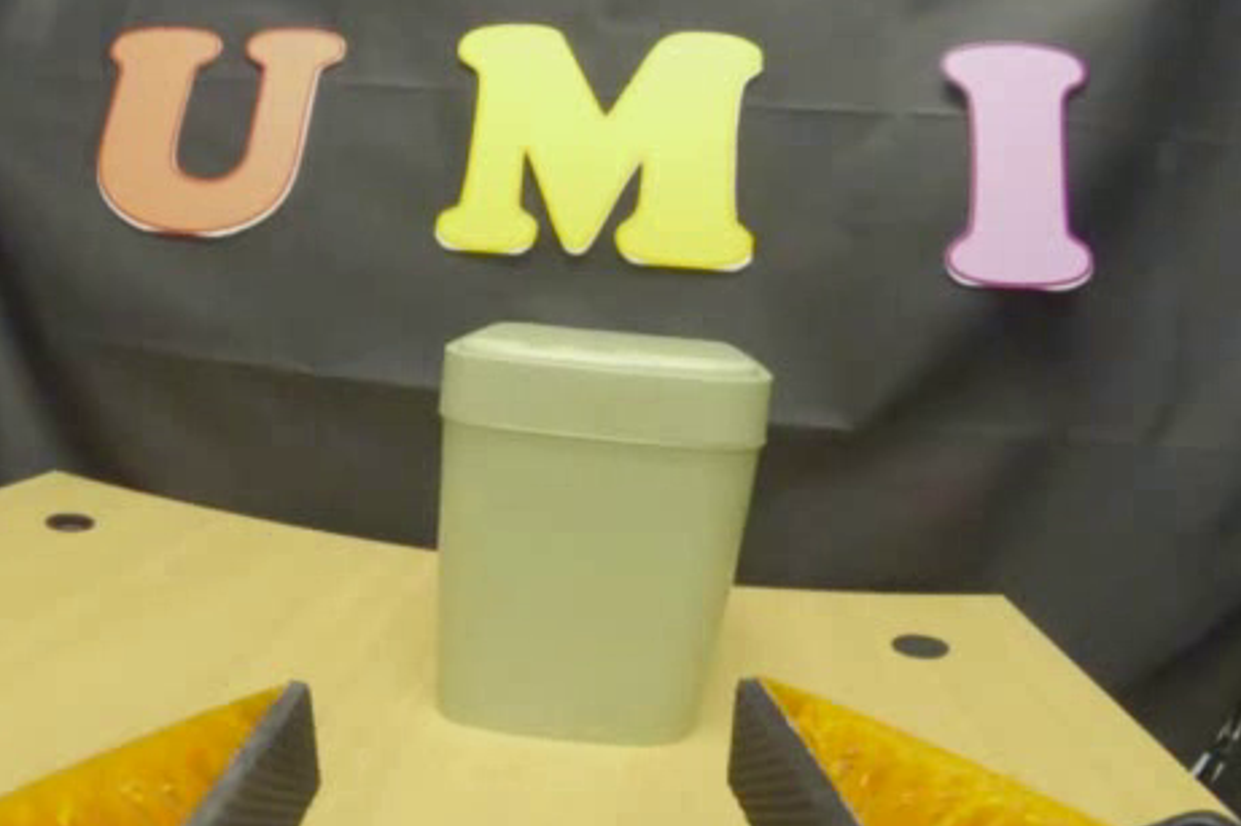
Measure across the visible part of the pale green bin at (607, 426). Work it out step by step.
True size ≈ 18.6 cm
Edges: (443, 520), (738, 550)
Size in the image = √((738 - 443)² + (550 - 520)²) = 297 px
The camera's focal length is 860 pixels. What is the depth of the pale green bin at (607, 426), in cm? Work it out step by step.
Distance from the camera = focal length × true size / size in the image = 860 × 18.6 / 297 = 53.9 cm
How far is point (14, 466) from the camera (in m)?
1.01
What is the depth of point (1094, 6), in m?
0.77
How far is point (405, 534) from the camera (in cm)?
95.5
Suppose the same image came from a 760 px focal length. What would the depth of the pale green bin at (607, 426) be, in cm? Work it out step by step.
Distance from the camera = focal length × true size / size in the image = 760 × 18.6 / 297 = 47.6 cm
